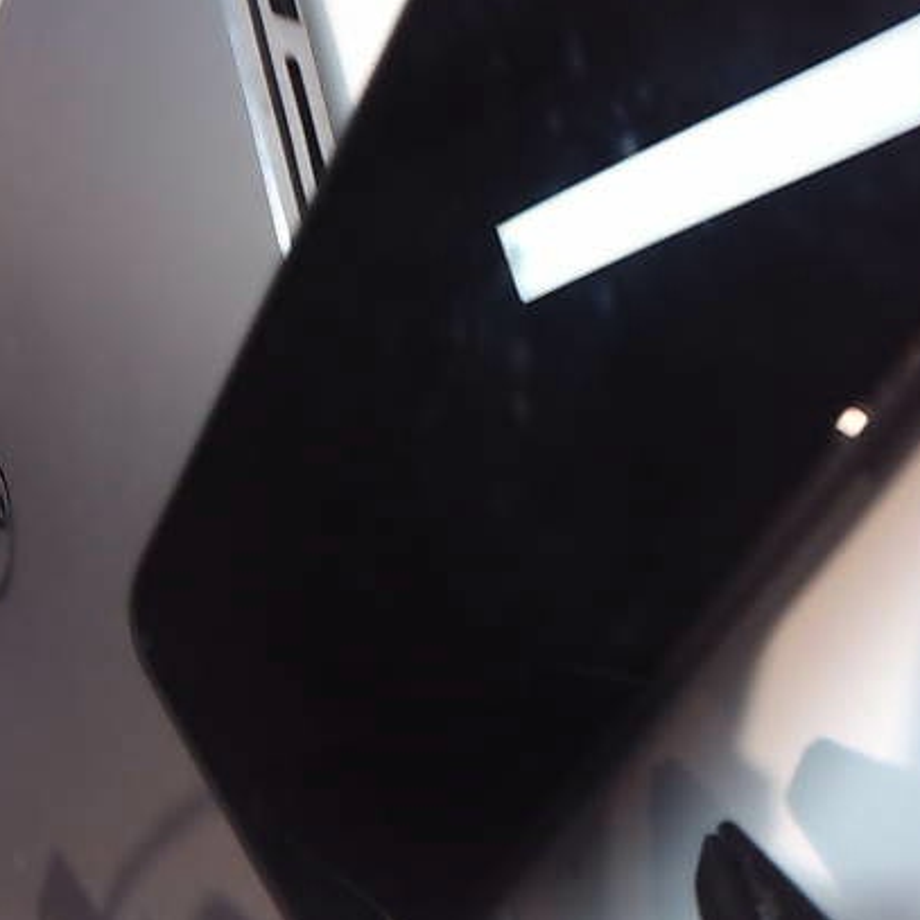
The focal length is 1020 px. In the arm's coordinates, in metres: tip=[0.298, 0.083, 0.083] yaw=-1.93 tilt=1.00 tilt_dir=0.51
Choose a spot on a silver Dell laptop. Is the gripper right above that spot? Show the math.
Silver Dell laptop: pixel (118, 191)
Spot straight below the gripper: (557, 800)
Offset right in the image ~ -0.120 m
Offset up in the image ~ 0.093 m
Image right, in the arm's axes = (cos(yaw), sin(yaw)) = (cos(-1.93), sin(-1.93)) = (-0.352, -0.936)
Image up, in the arm's axes = (-sin(yaw), cos(yaw)) = (0.936, -0.352)
Move = offset right * image right + offset up * image up = -0.120 * (-0.352, -0.936) + 0.093 * (0.936, -0.352) = (0.129, 0.080) m
New position = tip + move = (0.298, 0.083) + (0.129, 0.080) = (0.427, 0.163) m
Length of the move = sqrt(0.129**2 + 0.080**2) = 0.152 m
Lined up (within 0.02 m)? 0.152 >= 0.02, so no
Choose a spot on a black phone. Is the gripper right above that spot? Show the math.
Black phone: pixel (480, 498)
Spot straight below the gripper: (557, 800)
Offset right in the image ~ -0.011 m
Offset up in the image ~ 0.033 m
Image right, in the arm's axes = (cos(yaw), sin(yaw)) = (cos(-1.93), sin(-1.93)) = (-0.352, -0.936)
Image up, in the arm's axes = (-sin(yaw), cos(yaw)) = (0.936, -0.352)
Move = offset right * image right + offset up * image up = -0.011 * (-0.352, -0.936) + 0.033 * (0.936, -0.352) = (0.035, -0.001) m
New position = tip + move = (0.298, 0.083) + (0.035, -0.001) = (0.333, 0.082) m
Length of the move = sqrt(0.035**2 + (-0.001)**2) = 0.035 m
Lined up (within 0.02 m)? 0.035 >= 0.02, so no
